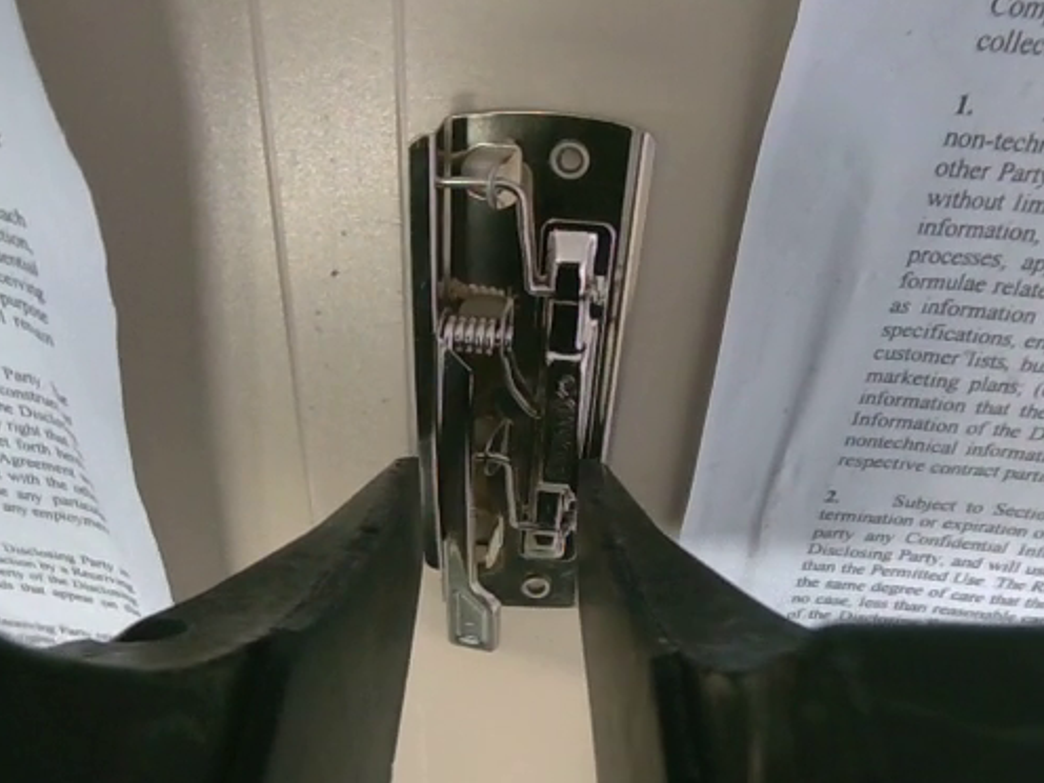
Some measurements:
**Looking at the metal clip, how wide is it in cm?**
3.3 centimetres

**Guess how far the metal clip is from the lens. (in cm)**
12.0 centimetres

